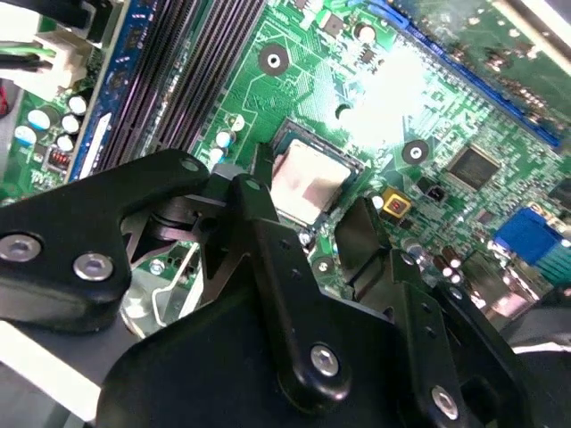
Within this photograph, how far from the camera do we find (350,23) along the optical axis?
0.13 m

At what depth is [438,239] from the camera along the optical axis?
0.609ft

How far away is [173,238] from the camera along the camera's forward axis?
0.336 feet

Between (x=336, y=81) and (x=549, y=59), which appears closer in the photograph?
(x=549, y=59)

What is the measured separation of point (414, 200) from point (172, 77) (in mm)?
123

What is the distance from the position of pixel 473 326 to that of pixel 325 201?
8.3 centimetres

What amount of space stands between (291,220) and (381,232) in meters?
0.05

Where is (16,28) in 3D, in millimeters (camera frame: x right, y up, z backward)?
(-103, 70, -134)

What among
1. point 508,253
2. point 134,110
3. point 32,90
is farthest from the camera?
point 508,253

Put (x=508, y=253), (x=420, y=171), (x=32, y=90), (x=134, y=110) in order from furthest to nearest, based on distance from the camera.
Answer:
(x=508, y=253), (x=420, y=171), (x=134, y=110), (x=32, y=90)

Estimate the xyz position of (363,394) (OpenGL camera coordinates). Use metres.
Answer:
(0.015, -0.035, -0.068)

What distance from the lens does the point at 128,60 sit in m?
0.12

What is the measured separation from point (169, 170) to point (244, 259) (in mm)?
34

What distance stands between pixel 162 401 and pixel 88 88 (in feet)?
0.43

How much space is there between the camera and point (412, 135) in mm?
157

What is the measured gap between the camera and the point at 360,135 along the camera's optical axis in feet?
0.51

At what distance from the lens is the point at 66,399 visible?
0.06m

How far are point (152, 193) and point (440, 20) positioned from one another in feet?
0.30

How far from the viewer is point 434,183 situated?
16.2 cm

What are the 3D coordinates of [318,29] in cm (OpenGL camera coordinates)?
(1.3, 7.0, -13.4)

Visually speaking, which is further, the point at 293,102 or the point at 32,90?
the point at 293,102

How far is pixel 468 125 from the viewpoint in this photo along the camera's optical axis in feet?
0.51

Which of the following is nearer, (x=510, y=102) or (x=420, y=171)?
(x=510, y=102)
